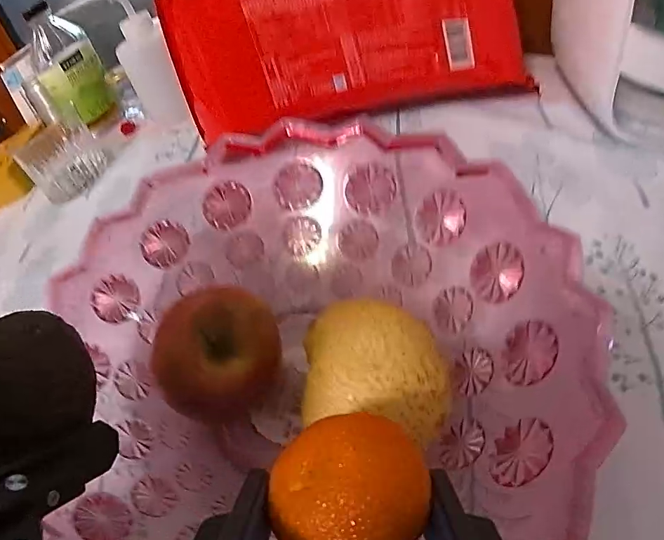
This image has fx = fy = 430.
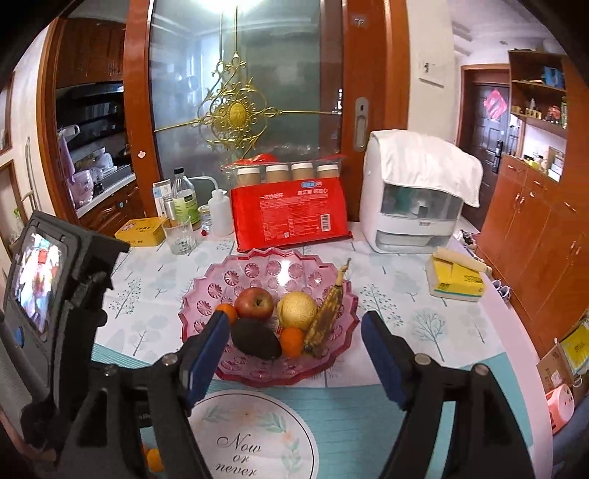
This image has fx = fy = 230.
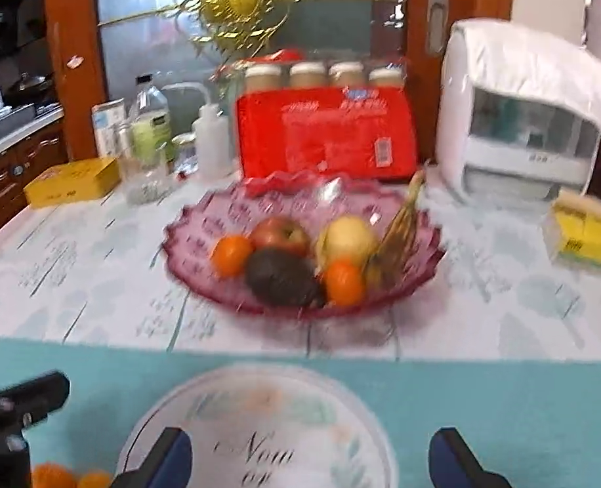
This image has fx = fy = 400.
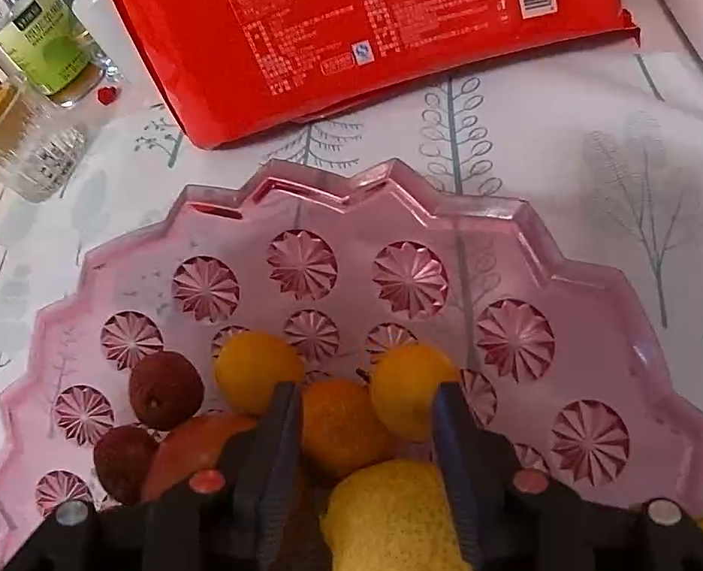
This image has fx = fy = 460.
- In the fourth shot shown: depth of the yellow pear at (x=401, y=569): 103 mm
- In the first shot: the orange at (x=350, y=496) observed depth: 87 mm
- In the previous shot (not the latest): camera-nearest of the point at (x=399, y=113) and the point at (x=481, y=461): the point at (x=481, y=461)
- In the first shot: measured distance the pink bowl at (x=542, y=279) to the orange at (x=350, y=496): 130 mm
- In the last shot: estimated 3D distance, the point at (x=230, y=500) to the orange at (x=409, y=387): 74 mm
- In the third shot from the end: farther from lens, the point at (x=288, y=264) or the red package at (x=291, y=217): the red package at (x=291, y=217)
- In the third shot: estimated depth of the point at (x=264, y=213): 494 mm
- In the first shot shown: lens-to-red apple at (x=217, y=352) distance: 178 mm
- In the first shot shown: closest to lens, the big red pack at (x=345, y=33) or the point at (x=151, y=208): the point at (x=151, y=208)
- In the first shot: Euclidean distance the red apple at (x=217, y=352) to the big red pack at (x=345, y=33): 253 mm
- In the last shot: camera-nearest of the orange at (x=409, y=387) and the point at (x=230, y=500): the point at (x=230, y=500)
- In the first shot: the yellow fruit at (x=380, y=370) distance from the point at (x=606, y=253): 192 mm
